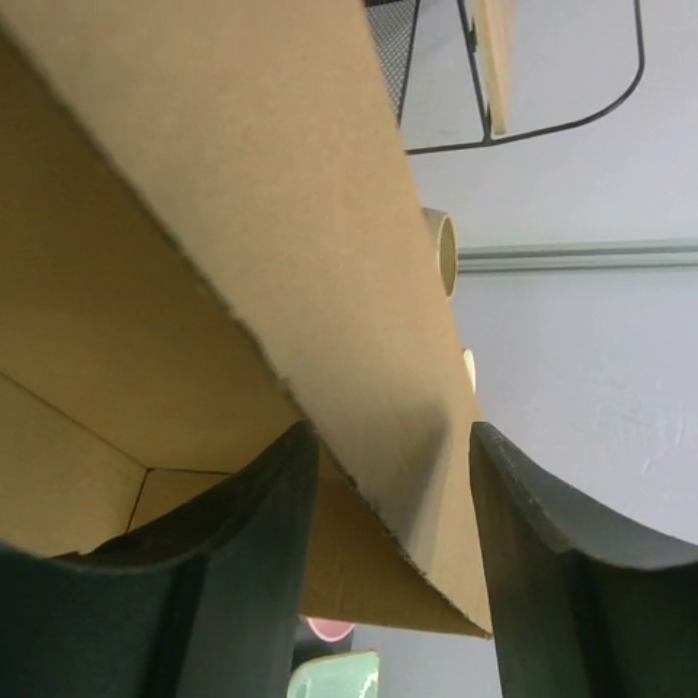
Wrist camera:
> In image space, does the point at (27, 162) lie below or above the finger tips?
Above
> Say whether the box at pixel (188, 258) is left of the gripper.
Yes
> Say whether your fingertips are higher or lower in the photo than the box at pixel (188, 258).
Lower
